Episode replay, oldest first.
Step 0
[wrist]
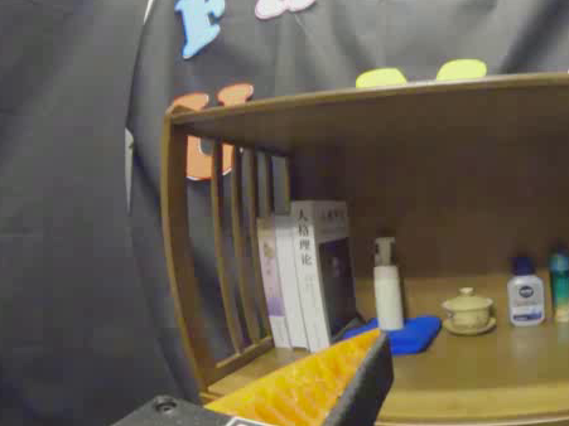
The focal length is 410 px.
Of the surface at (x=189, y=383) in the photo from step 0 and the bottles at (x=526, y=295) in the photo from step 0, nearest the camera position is the bottles at (x=526, y=295) in the photo from step 0.
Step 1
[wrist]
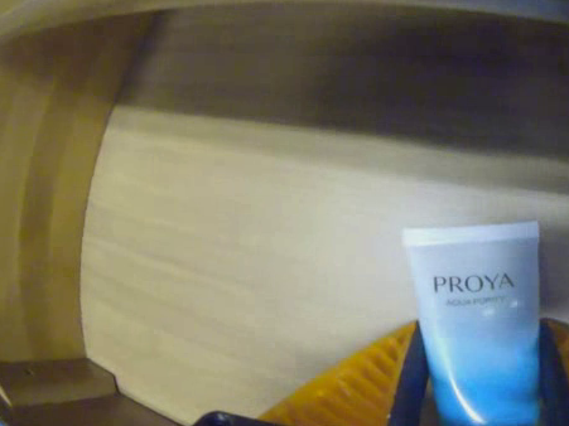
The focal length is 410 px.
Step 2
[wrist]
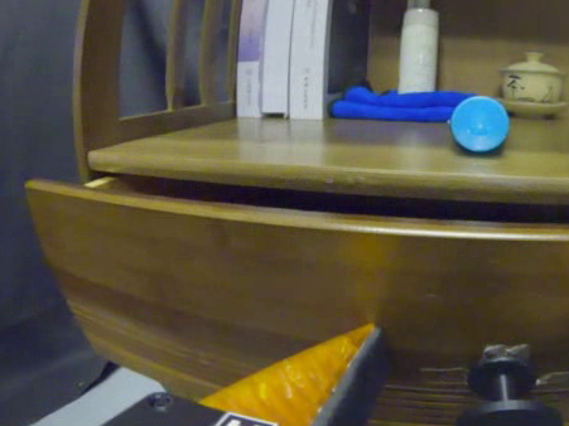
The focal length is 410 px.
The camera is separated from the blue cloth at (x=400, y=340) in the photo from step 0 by fifty-nine centimetres.
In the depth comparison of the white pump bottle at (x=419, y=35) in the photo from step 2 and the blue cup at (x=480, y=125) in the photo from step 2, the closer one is the blue cup.
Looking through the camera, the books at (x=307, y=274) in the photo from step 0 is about sixty-two centimetres away.
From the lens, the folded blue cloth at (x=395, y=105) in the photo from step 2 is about thirty-six centimetres away.
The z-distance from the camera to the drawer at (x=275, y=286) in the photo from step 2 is seventeen centimetres.
